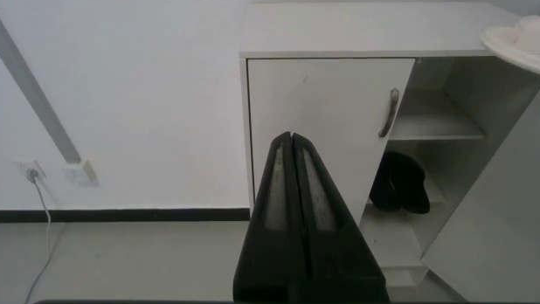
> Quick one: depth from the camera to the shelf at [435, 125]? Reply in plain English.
0.67 m.
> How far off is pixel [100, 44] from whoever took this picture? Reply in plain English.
Roughly 0.72 m from the viewpoint.
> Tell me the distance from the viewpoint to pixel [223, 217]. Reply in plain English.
1.15 m.
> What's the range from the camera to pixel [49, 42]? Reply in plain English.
Its depth is about 0.71 m.
